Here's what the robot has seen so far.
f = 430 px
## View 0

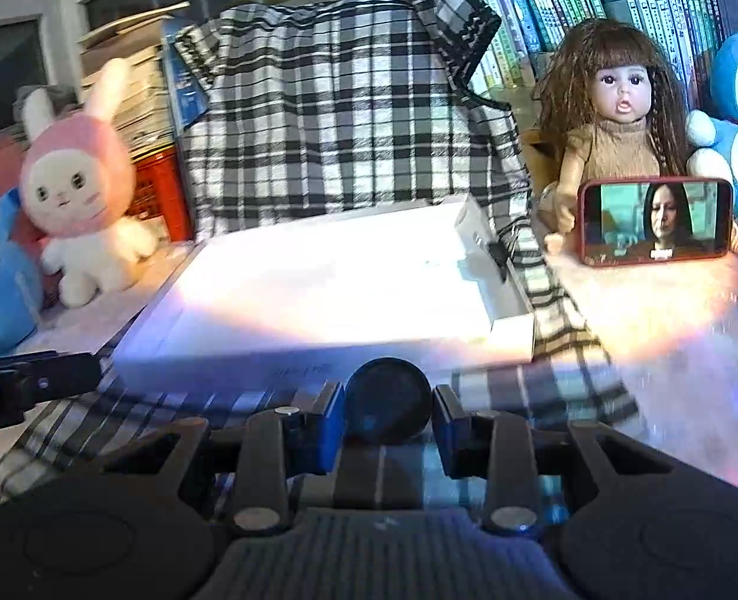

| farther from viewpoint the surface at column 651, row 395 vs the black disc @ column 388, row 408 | The surface at column 651, row 395 |
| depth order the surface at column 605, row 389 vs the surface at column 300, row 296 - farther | The surface at column 300, row 296 |
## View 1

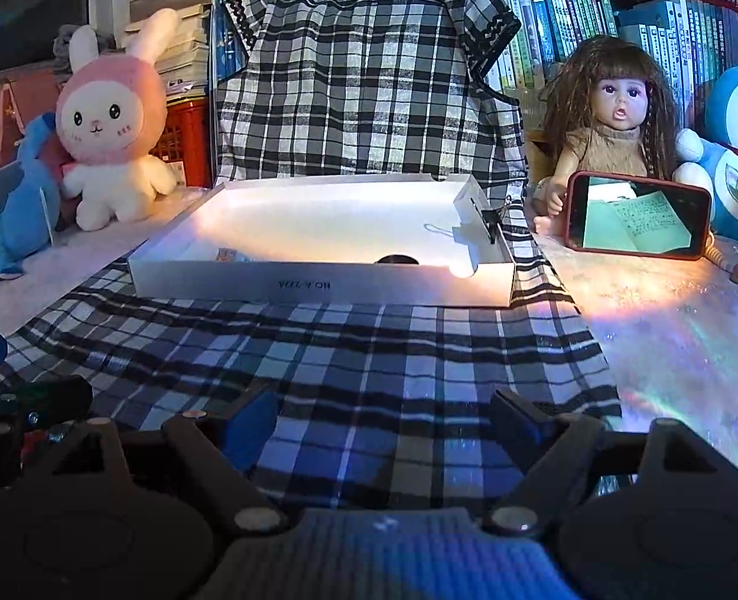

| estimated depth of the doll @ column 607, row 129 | 0.408 m |
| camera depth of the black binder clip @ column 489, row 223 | 0.367 m |
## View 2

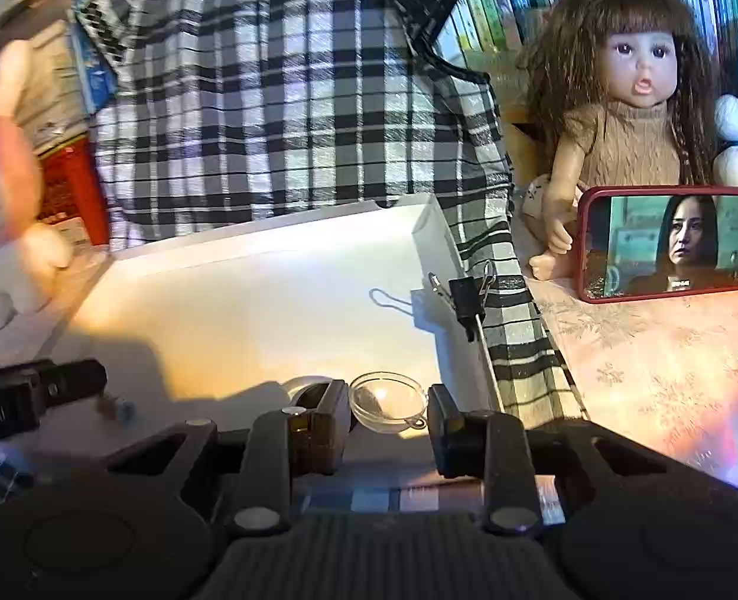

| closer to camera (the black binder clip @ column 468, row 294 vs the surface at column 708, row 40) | The black binder clip @ column 468, row 294 |
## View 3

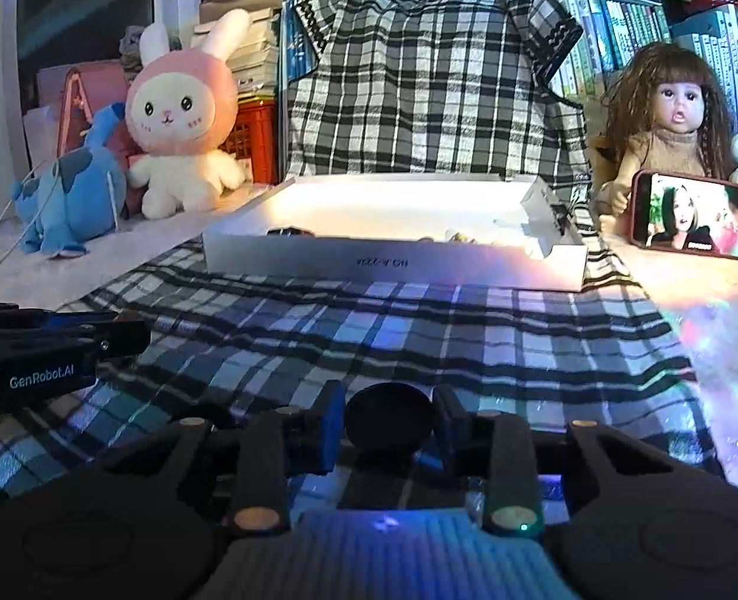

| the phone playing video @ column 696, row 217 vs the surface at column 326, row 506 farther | The phone playing video @ column 696, row 217 |
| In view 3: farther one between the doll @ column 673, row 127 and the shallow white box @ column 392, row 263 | The doll |
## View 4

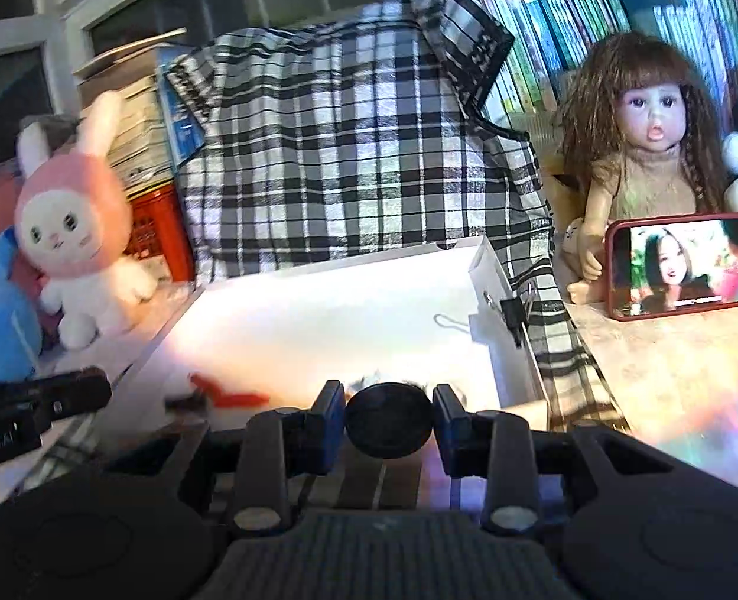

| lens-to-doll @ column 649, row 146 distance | 0.303 m |
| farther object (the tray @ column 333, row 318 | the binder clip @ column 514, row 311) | The tray |
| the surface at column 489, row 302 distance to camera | 0.349 m |
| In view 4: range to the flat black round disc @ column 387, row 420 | 0.140 m |
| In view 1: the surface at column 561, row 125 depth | 0.441 m |
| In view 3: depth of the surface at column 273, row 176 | 0.645 m |
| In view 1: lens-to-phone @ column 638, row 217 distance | 0.377 m |
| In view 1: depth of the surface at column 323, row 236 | 0.425 m |
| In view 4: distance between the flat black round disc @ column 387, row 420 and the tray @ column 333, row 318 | 0.258 m |
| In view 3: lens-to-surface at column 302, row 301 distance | 0.302 m |
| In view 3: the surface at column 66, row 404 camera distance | 0.207 m |
